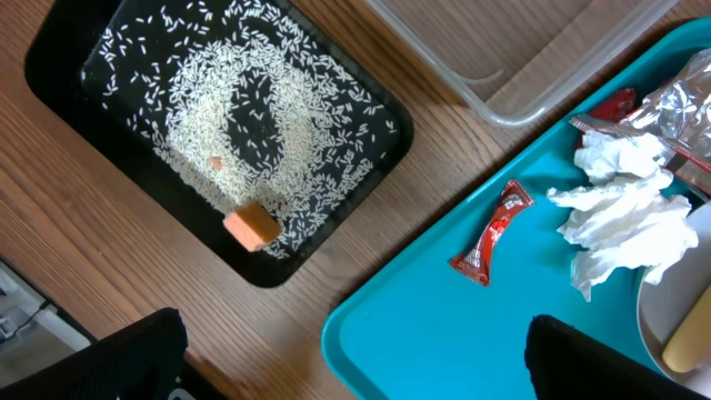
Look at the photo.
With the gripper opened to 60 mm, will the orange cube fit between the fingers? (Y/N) Y
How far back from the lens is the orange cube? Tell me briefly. Around 288 mm.
